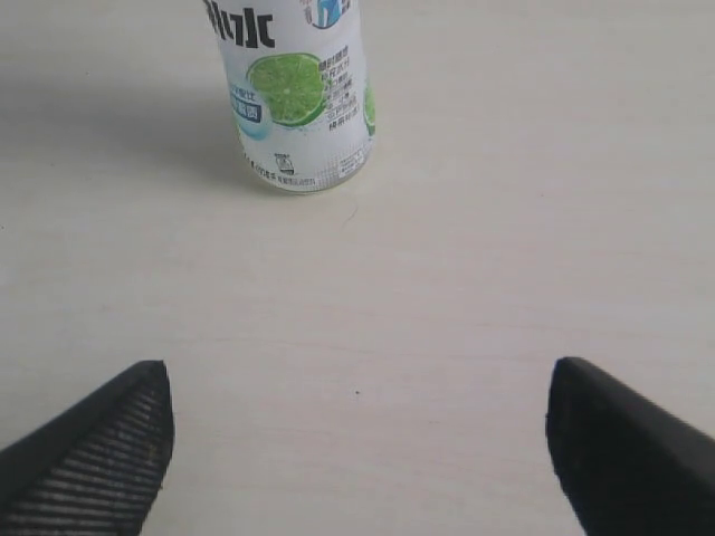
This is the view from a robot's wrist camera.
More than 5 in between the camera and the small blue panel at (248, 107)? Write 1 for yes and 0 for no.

1

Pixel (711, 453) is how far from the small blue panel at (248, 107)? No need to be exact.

about 21 cm

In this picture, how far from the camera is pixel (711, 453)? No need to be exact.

about 7 cm

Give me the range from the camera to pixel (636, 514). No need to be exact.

about 8 cm

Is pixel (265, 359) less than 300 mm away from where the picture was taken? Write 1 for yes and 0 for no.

1

